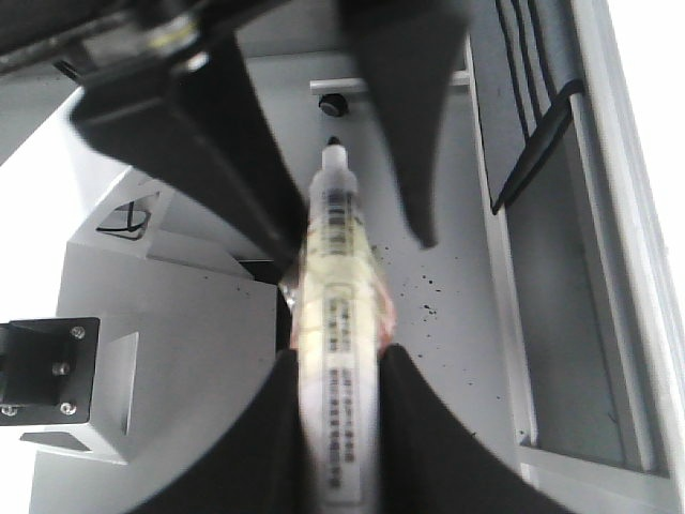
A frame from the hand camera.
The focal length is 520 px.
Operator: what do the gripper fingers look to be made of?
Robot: Black plastic or rubber
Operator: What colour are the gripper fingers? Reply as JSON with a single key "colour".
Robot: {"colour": "black"}
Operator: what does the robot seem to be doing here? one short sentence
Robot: The gripper seems to be picking up or moving a slim pen-like object.
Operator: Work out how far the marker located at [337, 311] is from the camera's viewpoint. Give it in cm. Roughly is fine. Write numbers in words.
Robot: ten centimetres
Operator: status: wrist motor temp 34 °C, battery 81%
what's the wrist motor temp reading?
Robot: 34 °C
